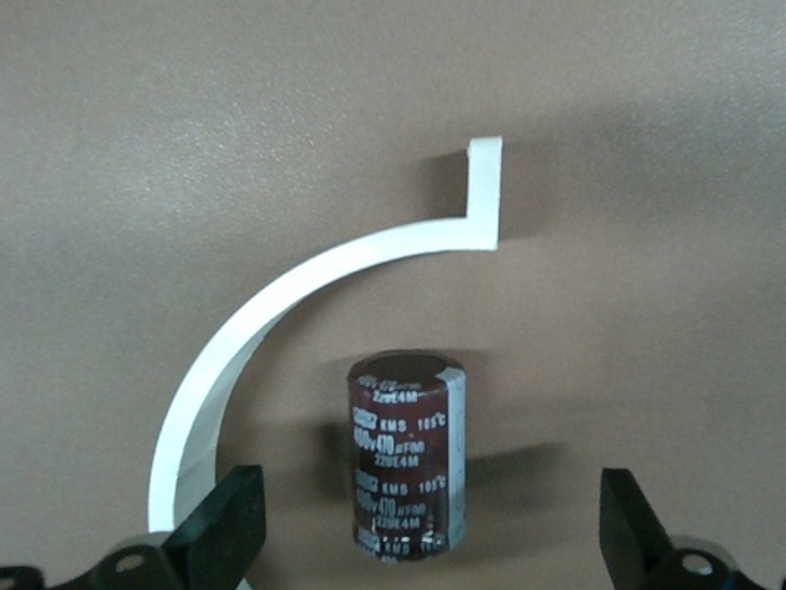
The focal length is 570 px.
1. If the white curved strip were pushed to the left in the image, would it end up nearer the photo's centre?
no
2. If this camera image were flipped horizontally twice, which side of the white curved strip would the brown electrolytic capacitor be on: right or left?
right
